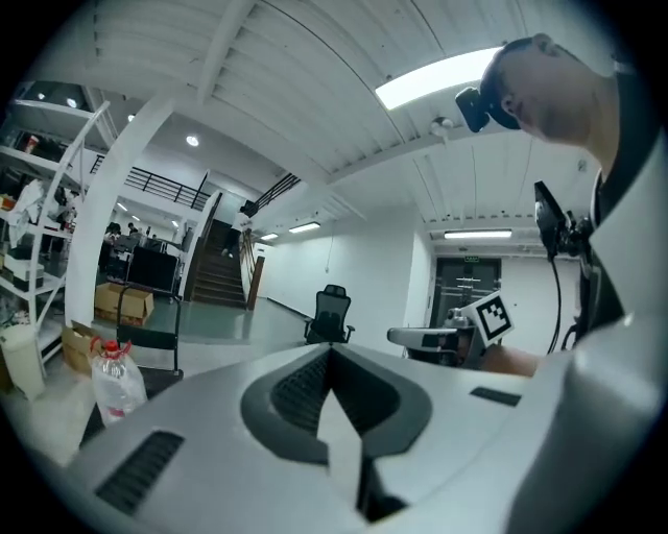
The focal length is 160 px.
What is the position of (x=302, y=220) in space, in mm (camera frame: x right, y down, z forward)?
(-829, -1323, 4333)

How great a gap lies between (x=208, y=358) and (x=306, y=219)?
12.287ft

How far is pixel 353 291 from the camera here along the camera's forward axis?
308.1 cm

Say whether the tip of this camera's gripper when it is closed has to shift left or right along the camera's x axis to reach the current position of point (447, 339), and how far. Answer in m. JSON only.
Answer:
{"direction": "right", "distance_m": 0.165}

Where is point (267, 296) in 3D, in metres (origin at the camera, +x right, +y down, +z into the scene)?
(-2.358, 1.100, 5.562)

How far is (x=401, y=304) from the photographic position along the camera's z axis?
93.30 inches

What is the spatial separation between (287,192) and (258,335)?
2992 mm

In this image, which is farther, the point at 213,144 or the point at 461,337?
the point at 213,144

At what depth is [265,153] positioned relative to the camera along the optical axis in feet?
5.545

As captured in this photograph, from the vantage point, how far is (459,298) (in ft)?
12.085

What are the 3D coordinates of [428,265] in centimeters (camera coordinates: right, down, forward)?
(222.4, -3.9, 328.9)

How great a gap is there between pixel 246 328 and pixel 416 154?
10.651 feet

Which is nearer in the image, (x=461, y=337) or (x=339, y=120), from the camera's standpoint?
(x=461, y=337)

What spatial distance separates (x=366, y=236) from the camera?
123.83 inches

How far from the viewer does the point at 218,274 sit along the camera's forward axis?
3.601 metres

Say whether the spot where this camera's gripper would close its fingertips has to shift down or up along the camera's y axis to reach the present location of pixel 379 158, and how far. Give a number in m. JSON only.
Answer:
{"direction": "up", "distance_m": 1.387}

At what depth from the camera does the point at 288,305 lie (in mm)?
4527

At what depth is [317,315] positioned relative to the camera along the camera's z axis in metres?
2.227

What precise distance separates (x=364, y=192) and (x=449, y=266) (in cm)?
353.4

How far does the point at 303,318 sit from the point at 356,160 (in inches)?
138.98

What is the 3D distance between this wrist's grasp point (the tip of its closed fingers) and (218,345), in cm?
196.7

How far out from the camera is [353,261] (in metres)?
3.252

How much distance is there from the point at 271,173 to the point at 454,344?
825.4 cm

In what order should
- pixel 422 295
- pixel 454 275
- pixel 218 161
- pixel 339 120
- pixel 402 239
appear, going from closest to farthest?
pixel 339 120 < pixel 402 239 < pixel 422 295 < pixel 454 275 < pixel 218 161

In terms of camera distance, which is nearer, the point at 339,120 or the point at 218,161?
the point at 339,120

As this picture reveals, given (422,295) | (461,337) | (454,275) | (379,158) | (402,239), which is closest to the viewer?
(461,337)

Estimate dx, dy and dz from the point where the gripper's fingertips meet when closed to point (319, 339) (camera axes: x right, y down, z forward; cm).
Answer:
(-14.9, 83.4, 171.7)
